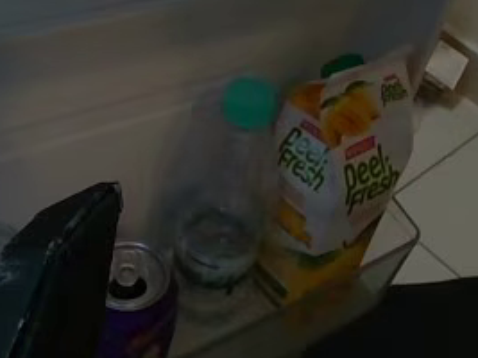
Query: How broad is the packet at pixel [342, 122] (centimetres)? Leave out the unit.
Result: 8.5
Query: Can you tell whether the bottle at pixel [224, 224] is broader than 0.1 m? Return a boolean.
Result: False
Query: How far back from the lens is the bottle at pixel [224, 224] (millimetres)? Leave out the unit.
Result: 489
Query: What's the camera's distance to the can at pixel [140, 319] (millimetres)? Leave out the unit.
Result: 445
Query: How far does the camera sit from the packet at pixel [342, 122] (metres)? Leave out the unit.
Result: 0.470
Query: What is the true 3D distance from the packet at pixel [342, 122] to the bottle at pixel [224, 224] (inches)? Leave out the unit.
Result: 4.2
